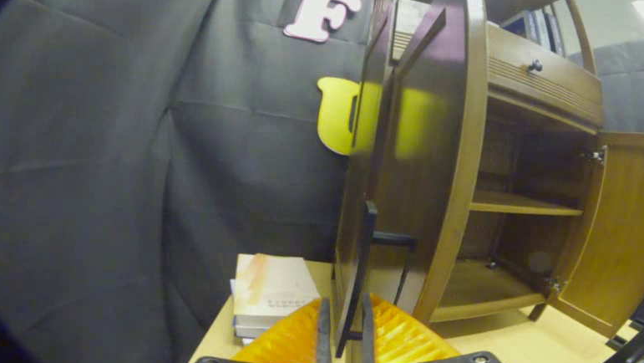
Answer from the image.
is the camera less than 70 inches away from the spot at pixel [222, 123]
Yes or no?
Yes

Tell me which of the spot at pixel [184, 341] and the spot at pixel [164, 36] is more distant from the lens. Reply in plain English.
It's the spot at pixel [184, 341].

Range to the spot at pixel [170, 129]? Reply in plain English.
Somewhere near 28.4 inches.

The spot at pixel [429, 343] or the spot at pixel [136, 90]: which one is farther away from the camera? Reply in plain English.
The spot at pixel [136, 90], I'd say.

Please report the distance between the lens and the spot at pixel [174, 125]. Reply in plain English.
It's 28.4 inches away.

